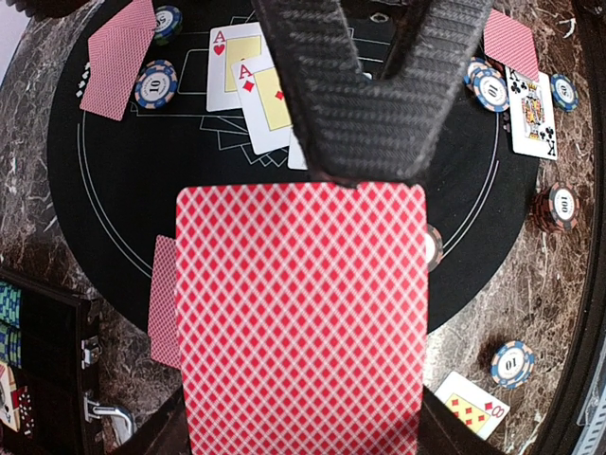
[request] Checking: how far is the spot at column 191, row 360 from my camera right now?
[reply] I'd estimate 7.7 cm.
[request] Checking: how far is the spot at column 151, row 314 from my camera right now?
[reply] I'd estimate 24.1 cm.
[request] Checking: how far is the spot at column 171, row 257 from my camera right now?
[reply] I'd estimate 23.2 cm.
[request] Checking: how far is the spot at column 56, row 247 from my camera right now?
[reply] I'd estimate 25.5 cm.
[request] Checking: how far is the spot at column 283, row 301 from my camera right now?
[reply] I'd estimate 7.7 cm.
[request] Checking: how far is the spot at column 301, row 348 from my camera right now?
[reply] I'd estimate 7.5 cm.
